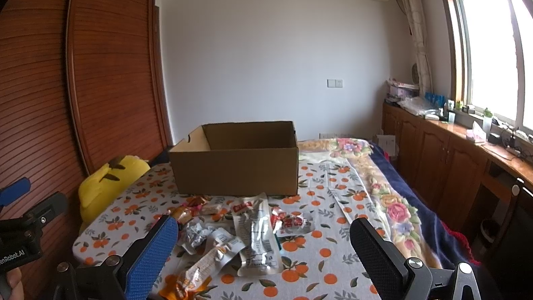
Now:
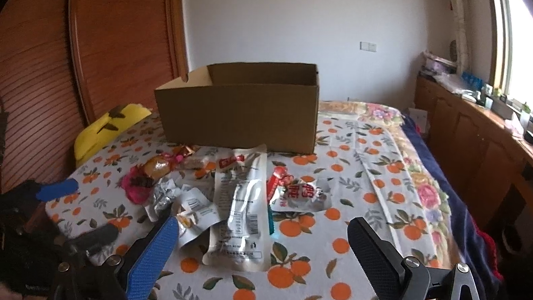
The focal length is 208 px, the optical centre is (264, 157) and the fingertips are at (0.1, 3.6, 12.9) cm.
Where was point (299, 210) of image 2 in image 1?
[293, 234]
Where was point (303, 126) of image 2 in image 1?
[288, 177]
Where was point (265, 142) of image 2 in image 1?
[264, 191]
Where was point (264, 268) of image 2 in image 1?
[279, 271]
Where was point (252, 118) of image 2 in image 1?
[250, 173]
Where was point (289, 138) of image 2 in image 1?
[278, 186]
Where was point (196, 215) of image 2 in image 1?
[228, 245]
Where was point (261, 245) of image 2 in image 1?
[275, 257]
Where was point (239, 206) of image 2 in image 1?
[256, 235]
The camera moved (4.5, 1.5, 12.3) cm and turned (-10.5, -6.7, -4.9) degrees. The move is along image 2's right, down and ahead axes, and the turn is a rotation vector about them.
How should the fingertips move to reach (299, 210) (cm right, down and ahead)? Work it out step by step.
Match in image 1: (293, 234)
Lens distortion: too large to triangulate
Depth ≈ 24.5 cm
Right of the camera ≈ 4.3 cm
Down from the camera ≈ 6.5 cm
Offset = (right, down, depth) - fingertips = (4.3, 6.5, 24.5) - (0.1, 3.6, 12.9) = (4.2, 2.9, 11.6) cm
Would closing now pinch that exact spot? no
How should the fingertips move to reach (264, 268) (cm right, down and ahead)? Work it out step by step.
Match in image 1: (279, 271)
Lens distortion: too large to triangulate
Depth ≈ 17.7 cm
Right of the camera ≈ 0.0 cm
Down from the camera ≈ 10.5 cm
Offset = (right, down, depth) - fingertips = (0.0, 10.5, 17.7) - (0.1, 3.6, 12.9) = (-0.1, 6.9, 4.8) cm
Would closing now pinch that exact spot? no
